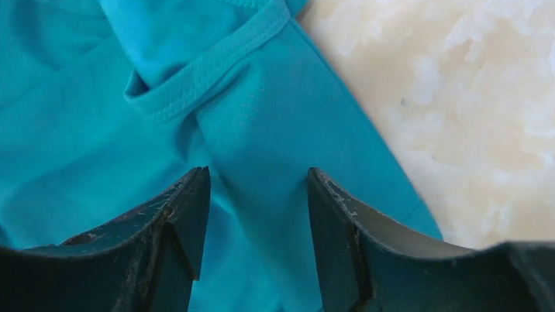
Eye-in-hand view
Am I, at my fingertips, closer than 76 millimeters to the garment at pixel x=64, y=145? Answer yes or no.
no
